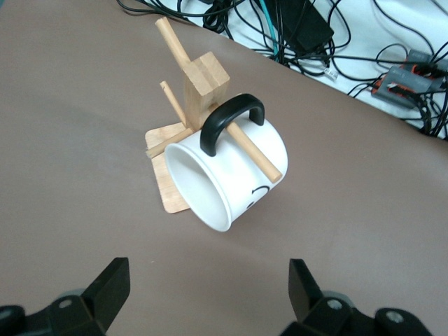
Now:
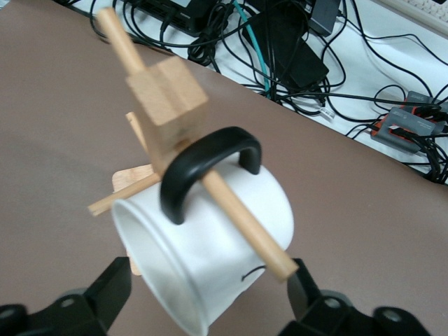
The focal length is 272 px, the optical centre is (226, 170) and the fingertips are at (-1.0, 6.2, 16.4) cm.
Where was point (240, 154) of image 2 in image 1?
[250, 111]
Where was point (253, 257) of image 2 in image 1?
[257, 178]
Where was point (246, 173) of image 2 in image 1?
[254, 125]
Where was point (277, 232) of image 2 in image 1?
[275, 162]
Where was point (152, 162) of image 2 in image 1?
[188, 119]
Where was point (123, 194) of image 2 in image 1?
[171, 141]
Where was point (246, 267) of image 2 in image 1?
[255, 184]
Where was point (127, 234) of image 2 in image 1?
[174, 168]
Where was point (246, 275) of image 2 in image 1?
[254, 190]
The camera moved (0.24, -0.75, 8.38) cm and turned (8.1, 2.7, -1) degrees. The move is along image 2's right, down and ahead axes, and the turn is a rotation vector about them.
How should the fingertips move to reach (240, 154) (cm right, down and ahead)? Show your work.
In image 1: (250, 111)
Lens distortion: small
Corrected for the turn = (250, 111) rotated by (-8.1, -2.7, 1) degrees = (237, 151)
Shift in x = 237 - 240 = -3 px, too small to triangulate
Estimated depth ≈ 15.7 cm
Right of the camera = (x - centre x) * depth / focal length = (240 - 226) * 15.7 / 272 = 0.8 cm
Down from the camera = (y - centre y) * depth / focal length = (154 - 170) * 15.7 / 272 = -0.9 cm
From the fingertips = (right, down, depth) - fingertips = (0.8, -0.9, 15.7) - (-1.0, 6.2, 16.4) = (1.8, -7.1, -0.7) cm
Is that point where the fingertips would close? no
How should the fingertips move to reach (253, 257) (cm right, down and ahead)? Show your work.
In image 1: (257, 178)
Lens distortion: small
Corrected for the turn = (257, 178) rotated by (-8.1, -2.7, 1) degrees = (244, 217)
Shift in y = 217 - 257 = -40 px
Pixels from centre = 217 - 170 = 47 px
Depth = (focal length * move down - pixels from centre * move ahead) / shift = (272 * (-0.75) - 47 * 8.38) / (-40) = (-204 - 393.86) / (-40) = -597.86 / (-40) = 14.9 cm
Right of the camera = (x - centre x) * depth / focal length = (253 - 226) * 14.9 / 272 = 1.5 cm
Down from the camera = (y - centre y) * depth / focal length = (257 - 170) * 14.9 / 272 = 4.8 cm
From the fingertips = (right, down, depth) - fingertips = (1.5, 4.8, 14.9) - (-1.0, 6.2, 16.4) = (2.5, -1.4, -1.5) cm
Is that point where the fingertips would close? maybe
